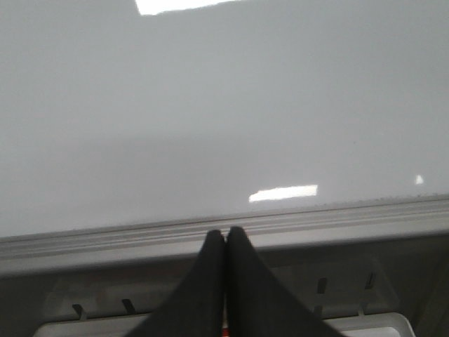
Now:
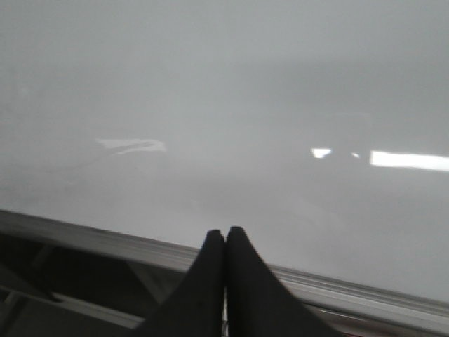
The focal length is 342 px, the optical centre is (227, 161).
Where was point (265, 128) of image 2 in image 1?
[35, 58]
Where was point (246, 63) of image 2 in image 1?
out of view
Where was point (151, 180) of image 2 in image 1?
out of view
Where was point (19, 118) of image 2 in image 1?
out of view
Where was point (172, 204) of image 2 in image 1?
out of view
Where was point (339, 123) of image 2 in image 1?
[121, 40]
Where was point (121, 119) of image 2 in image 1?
out of view
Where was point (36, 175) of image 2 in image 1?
out of view
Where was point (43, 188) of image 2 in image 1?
out of view
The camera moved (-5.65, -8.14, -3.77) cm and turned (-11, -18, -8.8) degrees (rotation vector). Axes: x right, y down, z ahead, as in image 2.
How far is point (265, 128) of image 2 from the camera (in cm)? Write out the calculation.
Match in image 1: (35, 58)
Lens distortion: small
Without the rotation = (35, 58) rotated by (11, 18, 8.8) degrees = (170, -23)
Shift in y = -23 - 128 = -151 px
Pixels from centre = -23 - 161 = -184 px
Depth = (focal length · move down - pixels from centre · move ahead) / shift = (342 · (-8.14) - (-184) · (-3.77)) / (-151) = (-2783.88 - 693.68) / (-151) = -3477.56 / (-151) = 23.0 cm
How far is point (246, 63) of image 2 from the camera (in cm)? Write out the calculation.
Match in image 1: out of view, so can't triangulate
Estimated depth ≈ 22.7 cm
